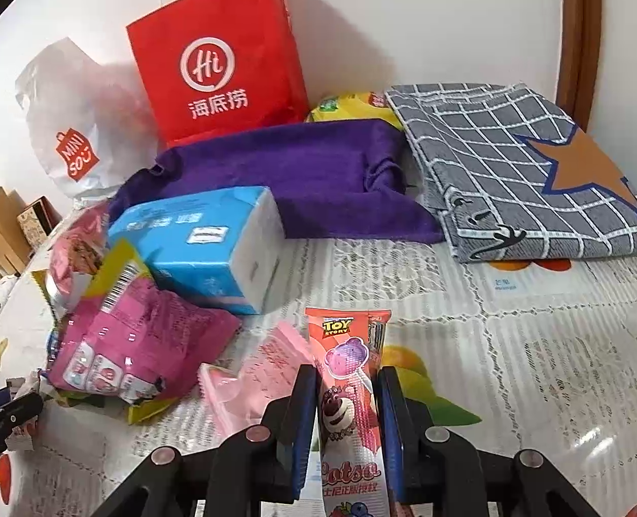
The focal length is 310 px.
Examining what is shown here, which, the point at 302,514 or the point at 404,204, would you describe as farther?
the point at 404,204

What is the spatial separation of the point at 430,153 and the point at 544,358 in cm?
19.0

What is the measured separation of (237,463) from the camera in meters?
0.060

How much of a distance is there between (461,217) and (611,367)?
0.491ft

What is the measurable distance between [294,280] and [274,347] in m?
0.078

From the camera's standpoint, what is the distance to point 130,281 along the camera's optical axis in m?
0.167

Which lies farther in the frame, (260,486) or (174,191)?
(174,191)

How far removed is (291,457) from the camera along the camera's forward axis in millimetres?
66

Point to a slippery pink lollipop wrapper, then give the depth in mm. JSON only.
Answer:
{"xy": [348, 433], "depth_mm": 88}

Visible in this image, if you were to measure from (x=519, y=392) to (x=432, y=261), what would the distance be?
4.55 inches

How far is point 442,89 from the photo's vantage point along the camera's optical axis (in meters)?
0.387

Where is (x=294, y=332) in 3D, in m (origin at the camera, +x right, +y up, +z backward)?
(-0.013, -0.040, -0.169)

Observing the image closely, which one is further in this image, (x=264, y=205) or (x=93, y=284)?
(x=264, y=205)

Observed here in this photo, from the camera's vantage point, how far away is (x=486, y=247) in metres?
0.194

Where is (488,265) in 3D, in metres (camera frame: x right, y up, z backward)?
(0.126, -0.003, -0.210)

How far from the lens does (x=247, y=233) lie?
195 millimetres

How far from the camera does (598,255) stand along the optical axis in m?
0.184

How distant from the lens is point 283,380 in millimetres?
140
